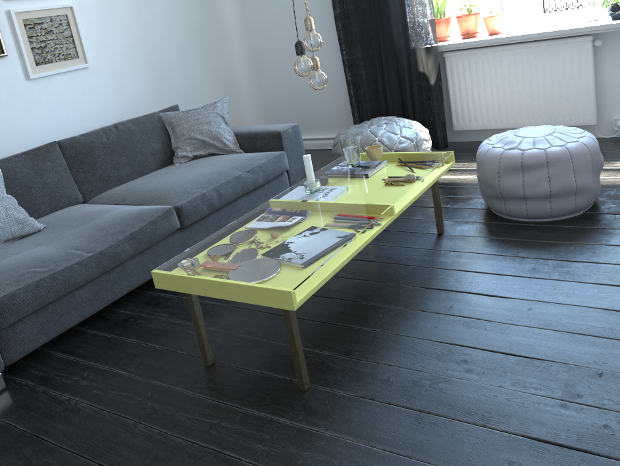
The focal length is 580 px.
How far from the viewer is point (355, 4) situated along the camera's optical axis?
13.6 ft

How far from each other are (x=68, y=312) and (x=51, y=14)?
2.01 metres

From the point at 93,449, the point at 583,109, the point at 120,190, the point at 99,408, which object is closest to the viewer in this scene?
the point at 93,449

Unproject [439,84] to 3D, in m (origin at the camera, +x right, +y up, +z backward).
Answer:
(0.94, 1.07, -4.08)

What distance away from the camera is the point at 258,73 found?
5065 mm

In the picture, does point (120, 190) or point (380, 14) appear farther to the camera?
point (380, 14)

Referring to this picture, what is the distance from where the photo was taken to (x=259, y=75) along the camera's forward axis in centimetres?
506

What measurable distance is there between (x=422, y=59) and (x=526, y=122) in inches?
33.8

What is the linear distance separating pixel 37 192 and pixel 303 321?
5.46 feet

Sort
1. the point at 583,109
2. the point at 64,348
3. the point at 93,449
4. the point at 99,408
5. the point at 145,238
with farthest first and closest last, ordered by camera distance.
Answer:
the point at 583,109 → the point at 145,238 → the point at 64,348 → the point at 99,408 → the point at 93,449

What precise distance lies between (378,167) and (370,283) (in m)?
8.49

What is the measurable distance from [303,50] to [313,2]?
105 inches

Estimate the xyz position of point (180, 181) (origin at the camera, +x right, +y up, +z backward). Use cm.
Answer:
(-71, 28, -319)

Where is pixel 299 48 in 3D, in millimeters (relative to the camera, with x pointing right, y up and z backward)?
(-38, 681, -2086)

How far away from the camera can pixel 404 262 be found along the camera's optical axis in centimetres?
267

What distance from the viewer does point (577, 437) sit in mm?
1550

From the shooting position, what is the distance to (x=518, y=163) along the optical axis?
2.71m

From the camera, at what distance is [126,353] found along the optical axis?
2.38 meters

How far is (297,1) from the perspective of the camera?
180 inches

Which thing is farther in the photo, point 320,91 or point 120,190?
point 320,91

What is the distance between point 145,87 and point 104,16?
0.56m

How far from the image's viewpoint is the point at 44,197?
3.09 meters

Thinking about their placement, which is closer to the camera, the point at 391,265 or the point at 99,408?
the point at 99,408
